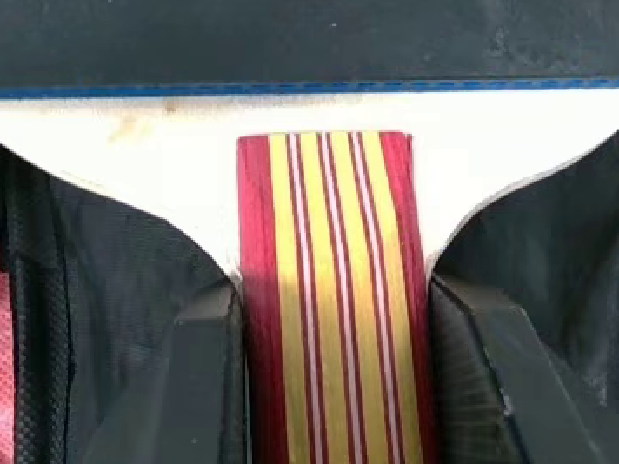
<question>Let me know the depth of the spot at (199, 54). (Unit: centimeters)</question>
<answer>10.3</answer>
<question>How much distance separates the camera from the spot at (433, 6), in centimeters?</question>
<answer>10.7</answer>
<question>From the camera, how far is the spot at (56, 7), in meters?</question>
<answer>0.102</answer>
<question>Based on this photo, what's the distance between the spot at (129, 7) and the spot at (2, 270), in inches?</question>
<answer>2.1</answer>
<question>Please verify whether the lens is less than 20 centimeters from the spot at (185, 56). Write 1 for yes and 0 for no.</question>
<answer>1</answer>
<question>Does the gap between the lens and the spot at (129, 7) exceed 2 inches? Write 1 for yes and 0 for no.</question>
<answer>1</answer>
